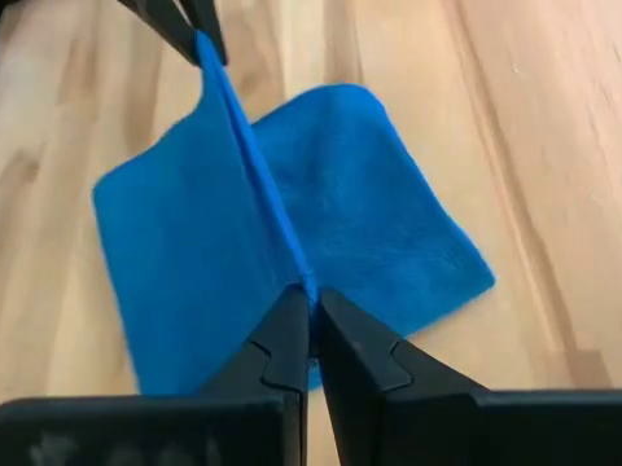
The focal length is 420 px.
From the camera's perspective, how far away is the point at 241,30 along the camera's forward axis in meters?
0.276

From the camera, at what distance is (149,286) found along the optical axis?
0.690 ft

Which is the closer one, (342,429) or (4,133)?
(342,429)

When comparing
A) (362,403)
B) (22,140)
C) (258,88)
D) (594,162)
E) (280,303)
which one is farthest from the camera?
(22,140)

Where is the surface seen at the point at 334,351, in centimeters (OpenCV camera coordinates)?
(0.5, 2.4, 8.5)

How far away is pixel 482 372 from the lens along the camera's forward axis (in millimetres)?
162

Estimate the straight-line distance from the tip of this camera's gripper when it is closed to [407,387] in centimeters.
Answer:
5.1

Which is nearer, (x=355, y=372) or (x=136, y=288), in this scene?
(x=355, y=372)

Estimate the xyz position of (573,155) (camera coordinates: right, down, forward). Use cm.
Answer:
(11.1, -3.3, 18.6)

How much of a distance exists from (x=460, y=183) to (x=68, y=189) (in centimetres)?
23.3

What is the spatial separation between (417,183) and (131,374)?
0.535ft

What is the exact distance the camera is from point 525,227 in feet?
0.588

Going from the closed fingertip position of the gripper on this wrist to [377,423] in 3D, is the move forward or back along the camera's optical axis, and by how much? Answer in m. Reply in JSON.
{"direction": "back", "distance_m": 0.046}

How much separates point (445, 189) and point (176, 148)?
0.146m

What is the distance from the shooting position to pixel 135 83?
28.4cm

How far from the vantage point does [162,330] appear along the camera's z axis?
200mm

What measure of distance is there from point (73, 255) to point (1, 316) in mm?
55

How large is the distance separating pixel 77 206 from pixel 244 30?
0.156m

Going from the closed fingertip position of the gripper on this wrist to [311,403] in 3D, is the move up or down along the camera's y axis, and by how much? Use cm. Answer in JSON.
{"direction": "down", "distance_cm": 5.1}

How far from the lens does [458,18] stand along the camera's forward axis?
0.231m

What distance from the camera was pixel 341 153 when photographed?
0.210 metres

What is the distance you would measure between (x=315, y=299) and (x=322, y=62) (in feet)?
0.611

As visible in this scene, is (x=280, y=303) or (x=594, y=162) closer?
(x=280, y=303)

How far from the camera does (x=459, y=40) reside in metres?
0.225

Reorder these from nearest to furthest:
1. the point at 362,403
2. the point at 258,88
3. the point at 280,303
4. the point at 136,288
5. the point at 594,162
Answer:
the point at 362,403 < the point at 280,303 < the point at 594,162 < the point at 136,288 < the point at 258,88

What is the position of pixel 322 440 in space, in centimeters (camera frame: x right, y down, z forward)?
(0.4, 8.2, 16.6)

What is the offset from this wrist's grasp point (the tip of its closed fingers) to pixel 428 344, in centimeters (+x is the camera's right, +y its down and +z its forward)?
(4.3, 2.6, 6.1)
